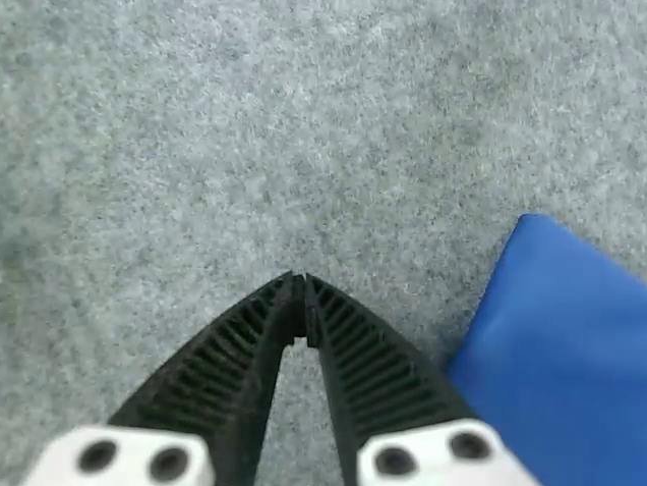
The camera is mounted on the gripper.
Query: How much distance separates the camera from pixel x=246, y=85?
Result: approximately 15.8 centimeters
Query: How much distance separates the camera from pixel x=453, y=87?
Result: approximately 16.9 centimeters
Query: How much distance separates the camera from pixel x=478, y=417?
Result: approximately 8.4 centimeters
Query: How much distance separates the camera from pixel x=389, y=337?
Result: approximately 10.5 centimeters
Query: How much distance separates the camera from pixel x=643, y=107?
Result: approximately 18.1 centimeters
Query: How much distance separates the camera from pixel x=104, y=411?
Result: approximately 14.6 centimeters
